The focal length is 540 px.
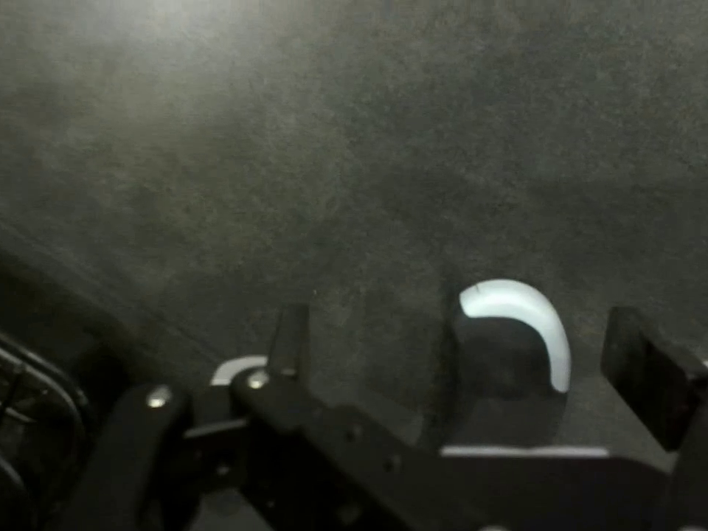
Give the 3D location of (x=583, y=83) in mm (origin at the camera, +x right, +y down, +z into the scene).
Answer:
(73, -58, 171)

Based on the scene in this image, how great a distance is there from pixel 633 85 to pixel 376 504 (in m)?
0.15

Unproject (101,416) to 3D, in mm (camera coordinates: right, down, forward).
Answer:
(-80, 48, 173)

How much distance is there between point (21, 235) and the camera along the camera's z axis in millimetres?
217

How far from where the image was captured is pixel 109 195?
207mm

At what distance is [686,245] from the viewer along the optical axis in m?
0.18

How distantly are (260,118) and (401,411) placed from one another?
124mm

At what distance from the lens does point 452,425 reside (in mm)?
214

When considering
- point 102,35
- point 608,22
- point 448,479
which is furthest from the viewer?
point 102,35

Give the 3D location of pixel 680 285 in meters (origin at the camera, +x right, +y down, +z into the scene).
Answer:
(0.112, 0.007, 0.185)

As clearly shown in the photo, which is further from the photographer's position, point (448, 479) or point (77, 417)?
point (77, 417)

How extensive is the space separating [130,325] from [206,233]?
2.12 inches

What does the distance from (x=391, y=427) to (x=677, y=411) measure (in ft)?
0.38

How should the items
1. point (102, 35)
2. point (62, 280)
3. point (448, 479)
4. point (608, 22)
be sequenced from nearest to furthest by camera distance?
point (448, 479) → point (608, 22) → point (102, 35) → point (62, 280)

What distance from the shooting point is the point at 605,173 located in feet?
0.58

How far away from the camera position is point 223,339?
218 millimetres

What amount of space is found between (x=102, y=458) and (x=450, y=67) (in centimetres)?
14.8

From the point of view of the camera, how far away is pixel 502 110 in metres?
0.18

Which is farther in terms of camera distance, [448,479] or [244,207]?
[244,207]

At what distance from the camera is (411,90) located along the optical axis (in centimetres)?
17.9

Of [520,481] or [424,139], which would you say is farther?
[424,139]

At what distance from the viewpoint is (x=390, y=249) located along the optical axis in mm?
196

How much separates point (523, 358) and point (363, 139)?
99 mm
